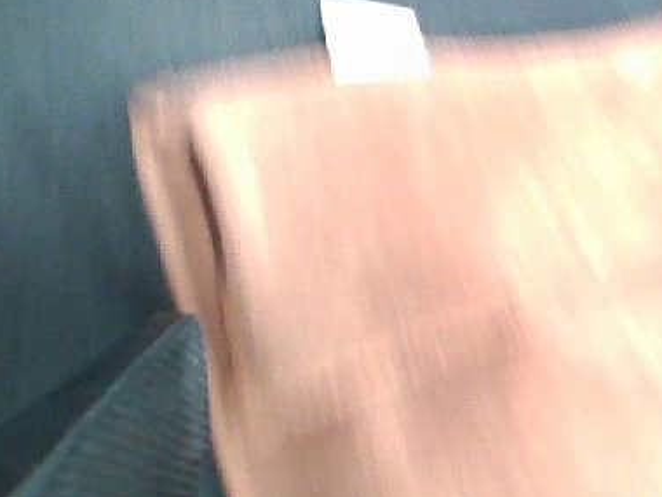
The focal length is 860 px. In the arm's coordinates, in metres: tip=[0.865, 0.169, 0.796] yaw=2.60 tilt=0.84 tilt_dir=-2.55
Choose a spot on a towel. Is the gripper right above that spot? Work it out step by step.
Towel: pixel (603, 257)
Going straight down, the gripper lands at: (312, 408)
Error right in the image: about 0.075 m
Error up in the image: about 0.040 m
Image right, in the arm's axes = (cos(yaw), sin(yaw)) = (cos(2.60), sin(2.60)) = (-0.857, 0.516)
Image up, in the arm's axes = (-sin(yaw), cos(yaw)) = (-0.516, -0.857)
Move = error right * image right + error up * image up = 0.075 * (-0.857, 0.516) + 0.040 * (-0.516, -0.857) = (-0.085, 0.004) m
Target = tip + move = (0.865, 0.169) + (-0.085, 0.004) = (0.780, 0.173) m
Length of the move = sqrt((-0.085)^2 + 0.004^2) = 0.085 m
Lined up (within 0.02 m)? 0.085 >= 0.02, so no
